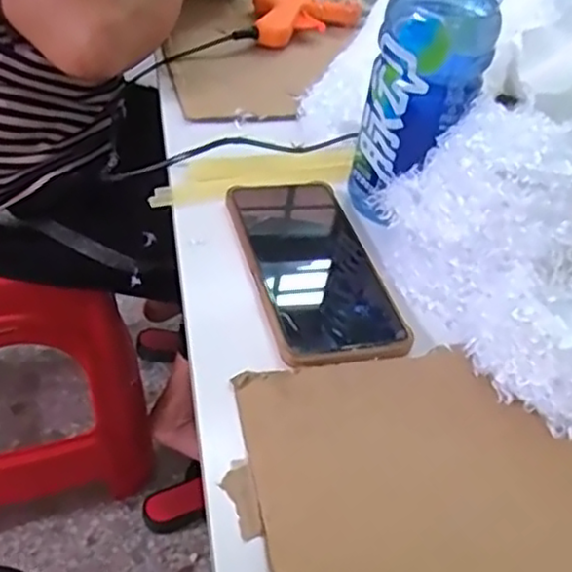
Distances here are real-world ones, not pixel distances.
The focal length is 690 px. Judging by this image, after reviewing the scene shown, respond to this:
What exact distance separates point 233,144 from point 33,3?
199mm

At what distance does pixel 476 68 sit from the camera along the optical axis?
0.44 metres

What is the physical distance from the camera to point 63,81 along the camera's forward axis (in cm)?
78.0

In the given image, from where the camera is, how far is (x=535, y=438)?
0.36 m

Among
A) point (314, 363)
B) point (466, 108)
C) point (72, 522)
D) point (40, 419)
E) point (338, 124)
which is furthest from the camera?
point (40, 419)

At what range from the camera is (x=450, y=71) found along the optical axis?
1.380 feet

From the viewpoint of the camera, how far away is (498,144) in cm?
41.1

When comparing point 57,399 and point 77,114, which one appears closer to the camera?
point 77,114

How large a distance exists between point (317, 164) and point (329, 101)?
6.2 centimetres

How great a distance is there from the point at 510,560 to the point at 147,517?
36.14 inches

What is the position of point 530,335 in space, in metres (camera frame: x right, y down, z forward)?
(0.128, 0.026, 0.368)

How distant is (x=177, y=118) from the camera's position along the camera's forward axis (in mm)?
591

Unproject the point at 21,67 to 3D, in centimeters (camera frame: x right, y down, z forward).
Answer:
(-28.7, -23.7, 74.6)

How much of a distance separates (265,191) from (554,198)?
20.5 cm

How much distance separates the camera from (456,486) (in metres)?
0.33

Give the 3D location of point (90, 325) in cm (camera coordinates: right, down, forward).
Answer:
(-26.8, 5.5, 93.8)

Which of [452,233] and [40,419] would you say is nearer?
[452,233]

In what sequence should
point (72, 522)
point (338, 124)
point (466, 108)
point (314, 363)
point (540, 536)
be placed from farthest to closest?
1. point (72, 522)
2. point (338, 124)
3. point (466, 108)
4. point (314, 363)
5. point (540, 536)

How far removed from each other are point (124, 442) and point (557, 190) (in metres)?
0.85

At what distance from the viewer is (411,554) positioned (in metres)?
0.31

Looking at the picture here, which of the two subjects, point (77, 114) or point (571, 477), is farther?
point (77, 114)

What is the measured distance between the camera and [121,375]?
1036 mm

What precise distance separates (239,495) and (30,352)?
117.3cm
